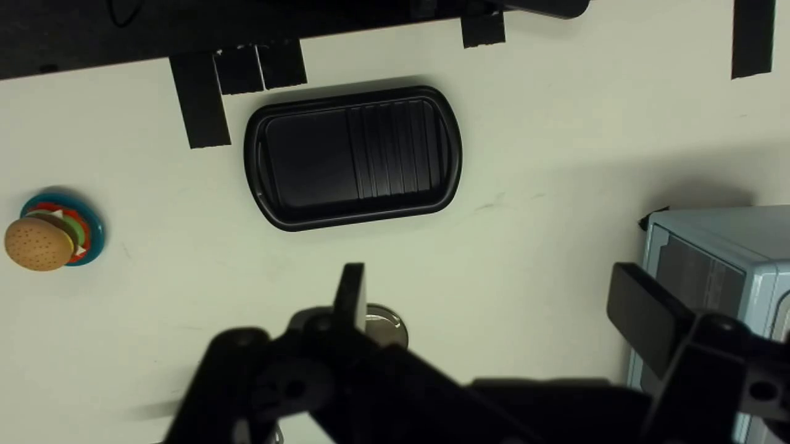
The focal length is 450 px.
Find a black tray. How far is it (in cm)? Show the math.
Location: (352, 156)
Opposite edges: (246, 172), (460, 145)
Span in pixels = sqrt((460 - 246)^2 + (172 - 145)^2) = 216 px
Real span ≈ 25.7 cm
Depth = focal length * real span / span in pixels = 450 * 25.7 / 216 = 53.5 cm
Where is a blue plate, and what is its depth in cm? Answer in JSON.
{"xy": [56, 198], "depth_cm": 54.9}
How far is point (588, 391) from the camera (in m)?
0.094
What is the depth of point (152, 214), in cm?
57.3
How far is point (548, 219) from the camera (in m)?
0.602
